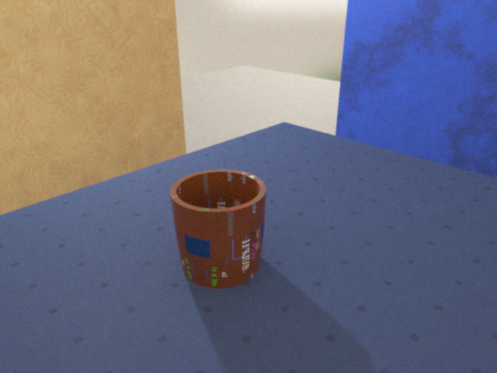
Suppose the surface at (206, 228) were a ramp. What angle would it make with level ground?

About 88°.

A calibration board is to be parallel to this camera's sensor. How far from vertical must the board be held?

About 26°.

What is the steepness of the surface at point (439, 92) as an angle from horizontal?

About 90°.

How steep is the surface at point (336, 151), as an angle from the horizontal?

About 0°.

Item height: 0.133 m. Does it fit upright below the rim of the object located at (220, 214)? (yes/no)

No.

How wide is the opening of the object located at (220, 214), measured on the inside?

About 0.062 m.

